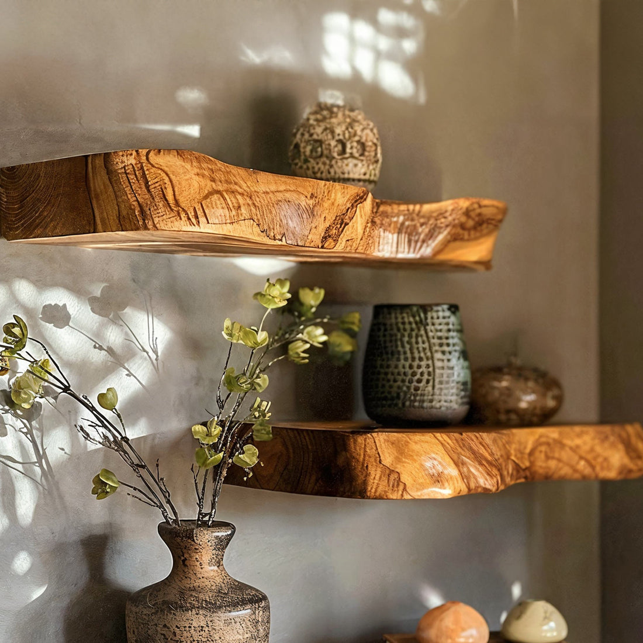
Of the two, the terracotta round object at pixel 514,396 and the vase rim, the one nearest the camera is the vase rim.
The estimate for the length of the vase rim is 0.3 ft.
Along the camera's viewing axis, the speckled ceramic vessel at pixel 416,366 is 5.4 ft out.
